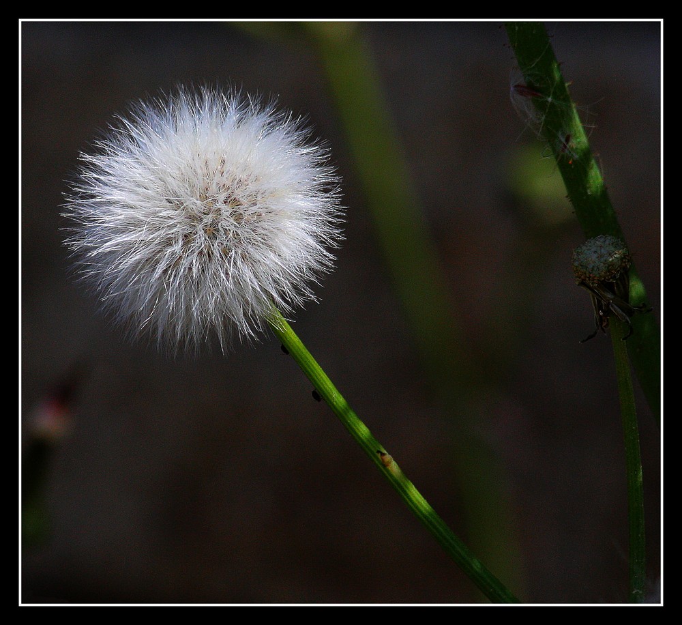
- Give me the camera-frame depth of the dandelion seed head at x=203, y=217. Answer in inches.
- The distance between the lens and the dandelion seed head at x=203, y=217 is 4.0 in.
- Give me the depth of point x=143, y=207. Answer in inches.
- The distance between the lens and point x=143, y=207 is 4.1 in.
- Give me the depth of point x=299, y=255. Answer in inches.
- The distance between the lens and point x=299, y=255 is 4.1 in.
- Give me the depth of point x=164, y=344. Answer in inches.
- The distance between the lens and point x=164, y=344 is 4.1 in.
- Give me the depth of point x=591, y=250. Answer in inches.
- The distance between the lens and point x=591, y=250 is 3.6 in.
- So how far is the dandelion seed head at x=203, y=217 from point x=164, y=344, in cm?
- The estimated distance from point x=164, y=344 to the dandelion seed head at x=203, y=217 is 1.5 cm.
